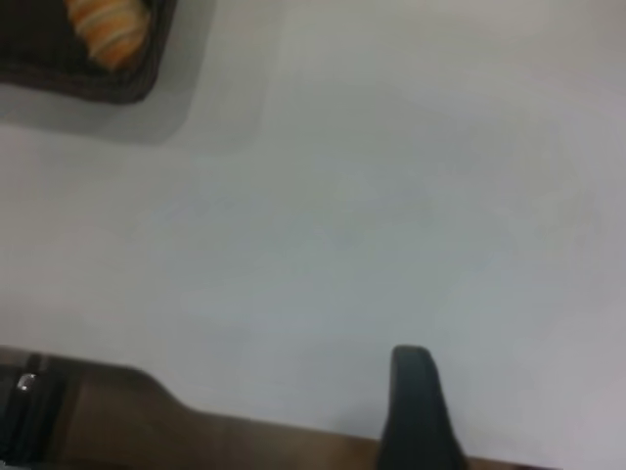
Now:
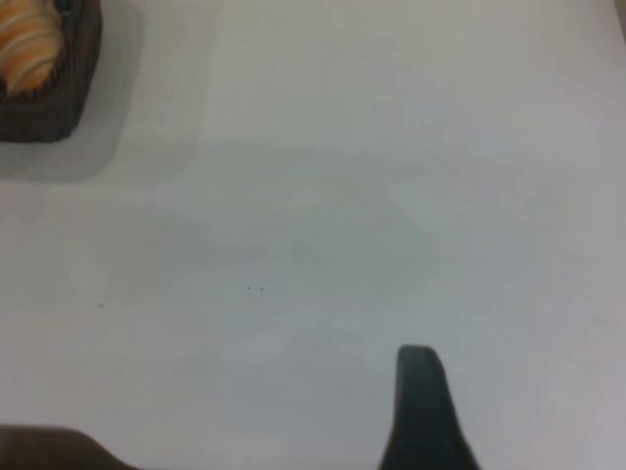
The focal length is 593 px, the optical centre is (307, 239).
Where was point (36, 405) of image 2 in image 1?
[111, 347]
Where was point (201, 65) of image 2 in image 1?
[270, 34]
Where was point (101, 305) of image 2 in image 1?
[167, 265]
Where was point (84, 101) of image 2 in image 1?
[159, 65]
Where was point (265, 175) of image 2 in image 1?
[321, 156]
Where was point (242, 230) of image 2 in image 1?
[295, 208]
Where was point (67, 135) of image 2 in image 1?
[143, 98]
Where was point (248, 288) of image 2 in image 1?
[296, 263]
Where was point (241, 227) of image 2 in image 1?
[294, 205]
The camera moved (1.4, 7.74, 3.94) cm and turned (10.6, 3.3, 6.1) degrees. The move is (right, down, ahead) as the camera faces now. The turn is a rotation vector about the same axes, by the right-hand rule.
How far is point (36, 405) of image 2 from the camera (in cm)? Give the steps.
Same point in image 1: (111, 347)
Lens distortion: small
Corrected for the turn = (111, 347) rotated by (-10.6, -3.3, -6.1) degrees = (80, 494)
Parallax in y = 494 - 405 = 89 px
Pixels from centre = 494 - 239 = 255 px
Depth = (focal length × move down - pixels from centre × move ahead) / parallax = (593 × 7.74 - 255 × 3.94) / 89 = (4589.82 - 1004.7) / 89 = 3585.12 / 89 = 40.3 cm
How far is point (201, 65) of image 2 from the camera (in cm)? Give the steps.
Same point in image 1: (270, 34)
Lens distortion: small
Corrected for the turn = (270, 34) rotated by (-10.6, -3.3, -6.1) degrees = (223, 156)
Parallax in y = 156 - 65 = 91 px
Pixels from centre = 156 - 239 = -83 px
Depth = (focal length × move down - pixels from centre × move ahead) / parallax = (593 × 7.74 - (-83) × 3.94) / 91 = (4589.82 - (-327.02)) / 91 = 4916.84 / 91 = 54.0 cm
